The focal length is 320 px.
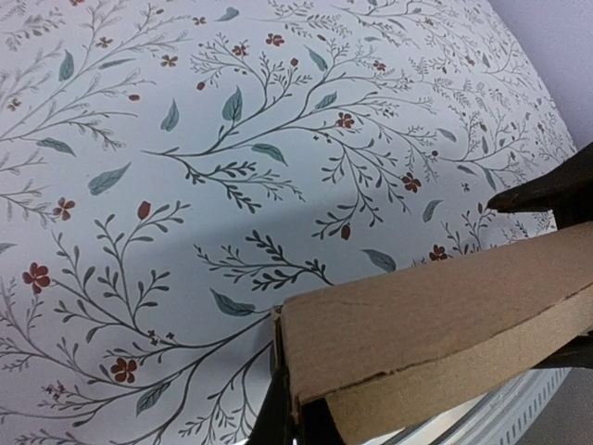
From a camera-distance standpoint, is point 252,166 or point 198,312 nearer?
point 198,312

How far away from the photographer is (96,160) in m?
0.175

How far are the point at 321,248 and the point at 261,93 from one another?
12.3 centimetres

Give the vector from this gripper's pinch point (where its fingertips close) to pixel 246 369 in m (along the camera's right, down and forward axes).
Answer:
(-0.028, 0.037, 0.078)

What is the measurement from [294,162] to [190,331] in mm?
129

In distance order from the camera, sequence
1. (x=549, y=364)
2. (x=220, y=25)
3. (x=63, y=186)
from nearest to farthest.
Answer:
(x=549, y=364), (x=63, y=186), (x=220, y=25)

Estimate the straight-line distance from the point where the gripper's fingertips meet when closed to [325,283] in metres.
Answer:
0.111

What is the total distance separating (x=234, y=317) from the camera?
178mm

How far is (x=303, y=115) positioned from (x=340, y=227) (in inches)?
3.50

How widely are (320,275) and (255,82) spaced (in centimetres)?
15.1

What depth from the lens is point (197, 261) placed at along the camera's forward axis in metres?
0.180

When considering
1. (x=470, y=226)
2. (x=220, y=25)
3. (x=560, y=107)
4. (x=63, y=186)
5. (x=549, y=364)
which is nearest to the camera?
(x=549, y=364)

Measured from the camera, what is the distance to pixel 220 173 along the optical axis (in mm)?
198

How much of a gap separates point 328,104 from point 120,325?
216 mm

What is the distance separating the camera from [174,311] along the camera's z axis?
0.551 feet

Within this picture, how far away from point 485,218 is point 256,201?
218 millimetres

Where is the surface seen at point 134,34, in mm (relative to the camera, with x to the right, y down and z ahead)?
(-130, -149, 206)

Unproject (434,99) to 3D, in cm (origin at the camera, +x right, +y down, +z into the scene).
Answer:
(14.4, -12.1, 28.8)

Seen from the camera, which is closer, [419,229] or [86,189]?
[86,189]

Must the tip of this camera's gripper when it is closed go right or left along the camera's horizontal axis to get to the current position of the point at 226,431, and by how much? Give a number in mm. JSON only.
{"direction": "left", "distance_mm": 17}

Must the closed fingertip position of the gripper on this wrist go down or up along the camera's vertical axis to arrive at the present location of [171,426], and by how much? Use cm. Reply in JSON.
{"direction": "down", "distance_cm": 6.9}

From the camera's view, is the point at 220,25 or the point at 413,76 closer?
the point at 220,25

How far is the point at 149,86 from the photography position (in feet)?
0.653

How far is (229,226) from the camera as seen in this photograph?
0.191 metres

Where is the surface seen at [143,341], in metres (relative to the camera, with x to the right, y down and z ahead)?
(-0.086, 0.071, 0.157)

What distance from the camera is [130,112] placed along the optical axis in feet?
0.622

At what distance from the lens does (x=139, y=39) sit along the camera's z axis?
0.206m
